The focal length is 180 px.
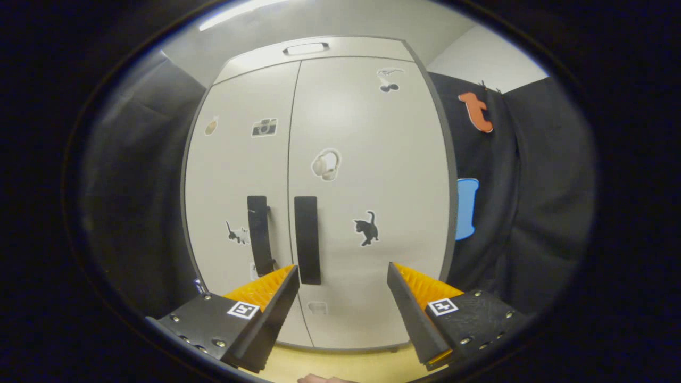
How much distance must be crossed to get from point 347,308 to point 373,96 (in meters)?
0.446

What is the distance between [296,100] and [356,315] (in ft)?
1.568

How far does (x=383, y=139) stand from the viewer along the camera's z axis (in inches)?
9.58

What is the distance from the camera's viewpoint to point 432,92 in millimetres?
233

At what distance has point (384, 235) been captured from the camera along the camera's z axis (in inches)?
9.64

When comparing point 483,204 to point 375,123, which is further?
point 483,204

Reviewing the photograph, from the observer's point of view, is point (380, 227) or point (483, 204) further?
point (483, 204)

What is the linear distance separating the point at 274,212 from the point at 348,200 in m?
0.120

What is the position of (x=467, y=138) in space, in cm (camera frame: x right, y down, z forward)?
(60.6, -31.5, 60.8)

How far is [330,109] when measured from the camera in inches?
9.78

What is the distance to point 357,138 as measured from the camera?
0.246m

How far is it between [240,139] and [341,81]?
22.0 cm

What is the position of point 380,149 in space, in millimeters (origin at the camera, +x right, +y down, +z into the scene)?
(59, -79, 244)

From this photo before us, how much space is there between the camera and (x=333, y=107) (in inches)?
9.77

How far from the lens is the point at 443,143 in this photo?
0.773ft

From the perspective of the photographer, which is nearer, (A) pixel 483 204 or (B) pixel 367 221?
(B) pixel 367 221

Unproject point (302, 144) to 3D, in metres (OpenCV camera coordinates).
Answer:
(-0.061, -0.091, 0.251)

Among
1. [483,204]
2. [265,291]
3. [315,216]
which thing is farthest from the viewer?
[483,204]

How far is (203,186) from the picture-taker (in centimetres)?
25.7

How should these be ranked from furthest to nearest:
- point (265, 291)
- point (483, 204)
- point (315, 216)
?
1. point (483, 204)
2. point (315, 216)
3. point (265, 291)

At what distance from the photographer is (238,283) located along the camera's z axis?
0.269 meters

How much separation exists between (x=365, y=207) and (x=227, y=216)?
0.245 metres

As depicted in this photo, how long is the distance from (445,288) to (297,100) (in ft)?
1.141
